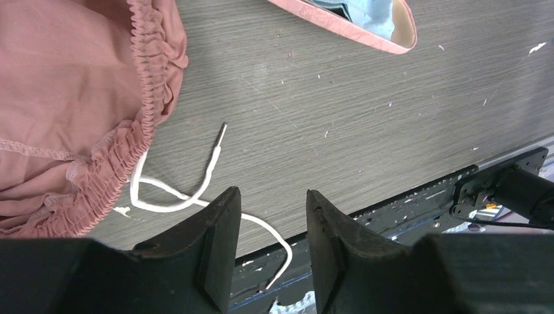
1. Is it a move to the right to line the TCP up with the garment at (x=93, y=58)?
No.
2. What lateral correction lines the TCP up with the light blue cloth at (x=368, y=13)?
Around 7.3 centimeters to the right.
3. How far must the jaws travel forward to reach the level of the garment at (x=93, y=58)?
Something like 6.0 centimeters.
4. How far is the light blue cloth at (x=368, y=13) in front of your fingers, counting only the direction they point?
Approx. 14.3 centimeters.
